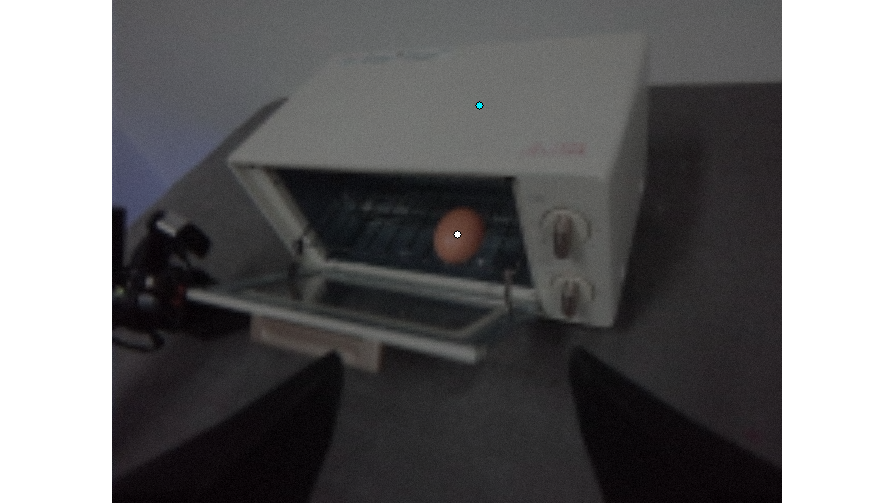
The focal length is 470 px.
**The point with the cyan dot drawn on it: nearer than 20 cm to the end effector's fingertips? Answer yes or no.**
no

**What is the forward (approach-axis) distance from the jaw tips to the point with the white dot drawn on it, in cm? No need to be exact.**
29 cm

